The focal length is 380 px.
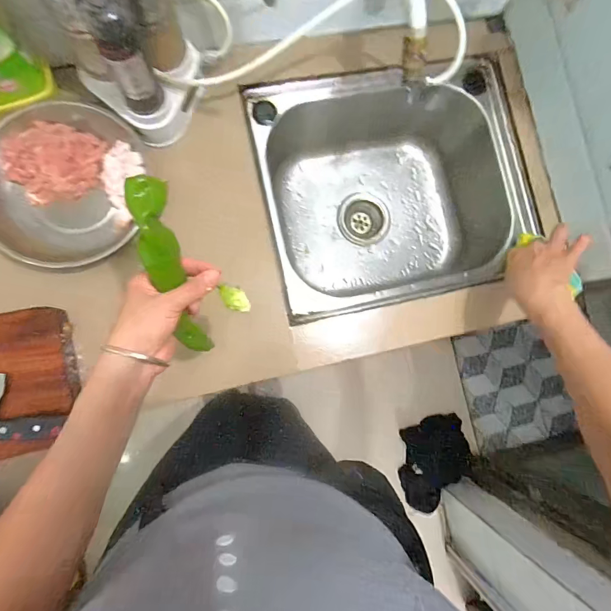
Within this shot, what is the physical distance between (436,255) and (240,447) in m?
0.518

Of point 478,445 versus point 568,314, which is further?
point 478,445

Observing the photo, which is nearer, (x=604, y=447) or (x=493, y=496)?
(x=604, y=447)

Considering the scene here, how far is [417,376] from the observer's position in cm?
138.2

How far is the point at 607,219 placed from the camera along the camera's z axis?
0.527 metres

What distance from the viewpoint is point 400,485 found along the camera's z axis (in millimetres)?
1381

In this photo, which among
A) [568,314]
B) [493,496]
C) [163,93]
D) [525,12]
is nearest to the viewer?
[568,314]

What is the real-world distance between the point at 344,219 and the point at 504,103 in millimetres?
333

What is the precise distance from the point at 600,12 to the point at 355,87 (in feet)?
1.057

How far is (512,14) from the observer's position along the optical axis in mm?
590

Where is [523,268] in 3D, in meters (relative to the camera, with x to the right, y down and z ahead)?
(0.274, -0.047, 0.476)

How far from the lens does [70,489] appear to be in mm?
310

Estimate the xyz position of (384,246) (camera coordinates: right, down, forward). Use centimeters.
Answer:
(16.4, -12.2, 78.5)

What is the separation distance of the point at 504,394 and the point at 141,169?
143.4 cm

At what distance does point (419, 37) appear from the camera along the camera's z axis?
1.473 feet

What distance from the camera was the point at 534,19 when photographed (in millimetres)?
560

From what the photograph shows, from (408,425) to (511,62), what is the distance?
114.6 centimetres

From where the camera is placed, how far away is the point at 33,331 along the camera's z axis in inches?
19.19

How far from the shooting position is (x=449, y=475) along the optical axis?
1.349m

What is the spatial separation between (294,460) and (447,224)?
1.760ft

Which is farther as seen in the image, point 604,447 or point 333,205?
point 333,205

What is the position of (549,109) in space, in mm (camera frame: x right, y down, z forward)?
(369, -295, 573)

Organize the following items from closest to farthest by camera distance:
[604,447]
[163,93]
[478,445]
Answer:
[604,447] → [163,93] → [478,445]
